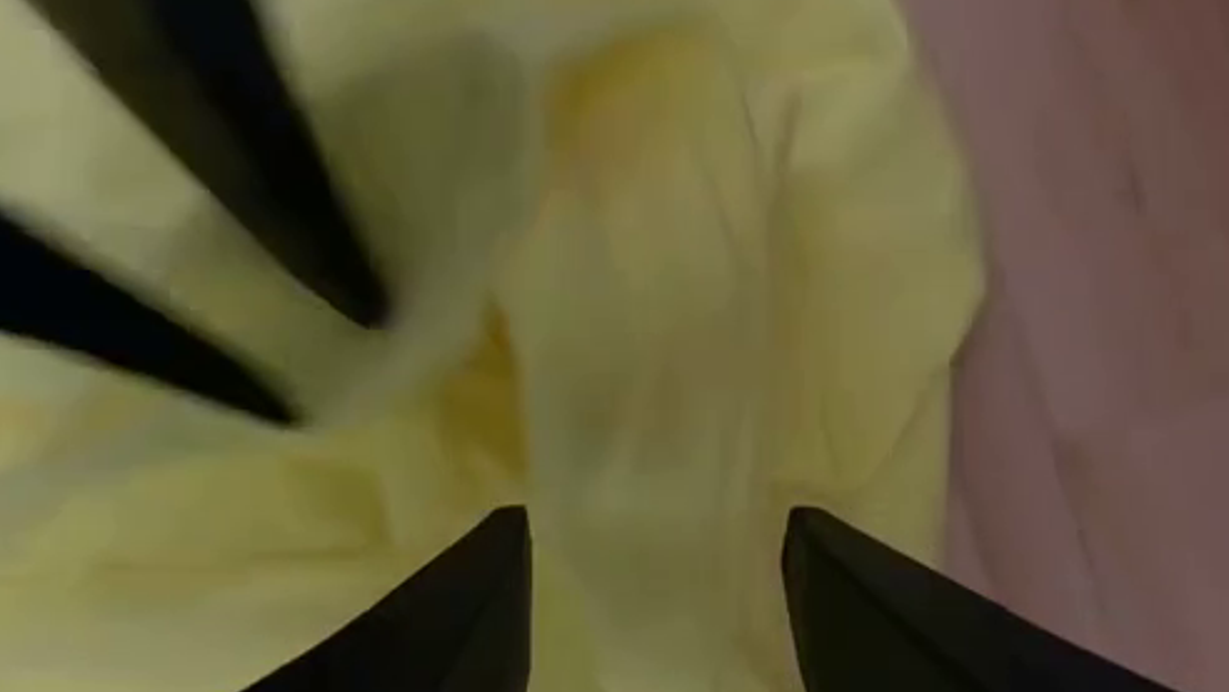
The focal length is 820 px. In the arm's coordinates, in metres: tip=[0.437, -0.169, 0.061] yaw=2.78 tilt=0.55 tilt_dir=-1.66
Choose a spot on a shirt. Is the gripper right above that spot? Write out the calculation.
Shirt: pixel (648, 475)
Where the gripper would land: (671, 542)
Error right in the picture ≈ -0.005 m
Error up in the picture ≈ 0.012 m
Picture right, in the arm's axes = (cos(yaw), sin(yaw)) = (cos(2.78), sin(2.78)) = (-0.935, 0.354)
Picture up, in the arm's axes = (-sin(yaw), cos(yaw)) = (-0.354, -0.935)
Move = error right × picture right + error up × picture up = -0.005 × (-0.935, 0.354) + 0.012 × (-0.354, -0.935) = (0.000, -0.013) m
Goal = tip + move = (0.437, -0.169) + (0.000, -0.013) = (0.437, -0.182) m
Distance to move = √(0.000² + (-0.013)²) = 0.013 m
Lined up (within 0.02 m)? 0.013 < 0.02, so yes
